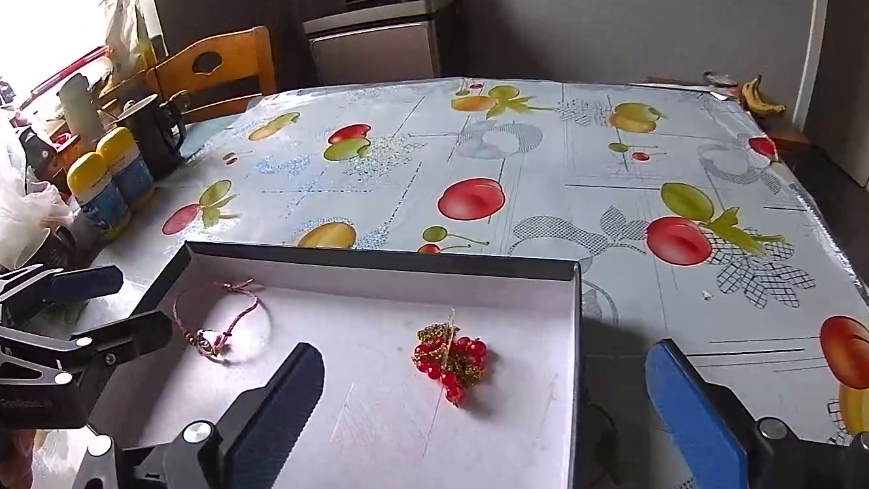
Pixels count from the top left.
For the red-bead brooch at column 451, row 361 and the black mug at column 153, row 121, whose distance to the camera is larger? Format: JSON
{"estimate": "black mug"}
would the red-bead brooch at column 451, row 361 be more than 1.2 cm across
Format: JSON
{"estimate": true}
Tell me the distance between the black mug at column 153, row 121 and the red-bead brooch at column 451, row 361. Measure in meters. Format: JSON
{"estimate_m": 0.555}
